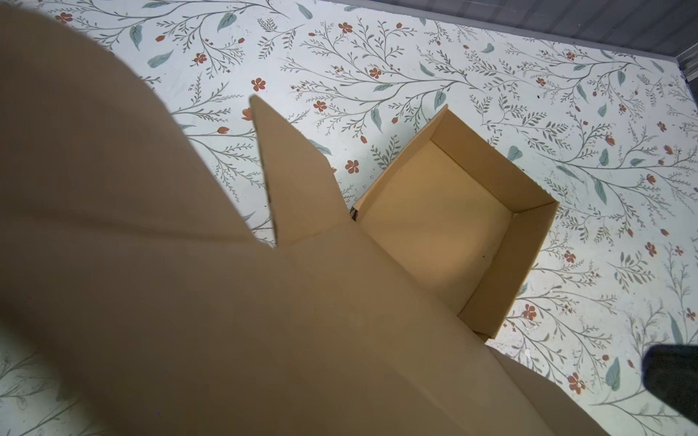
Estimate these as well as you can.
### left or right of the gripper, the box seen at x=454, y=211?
Right.

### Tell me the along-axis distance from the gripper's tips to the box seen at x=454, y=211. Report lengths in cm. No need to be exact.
19 cm.

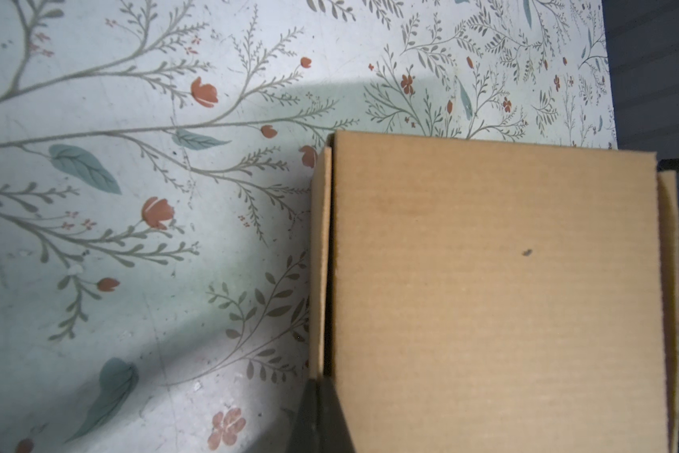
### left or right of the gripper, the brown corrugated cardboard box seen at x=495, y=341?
Right.

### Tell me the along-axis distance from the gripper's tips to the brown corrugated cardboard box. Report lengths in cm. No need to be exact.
1 cm.

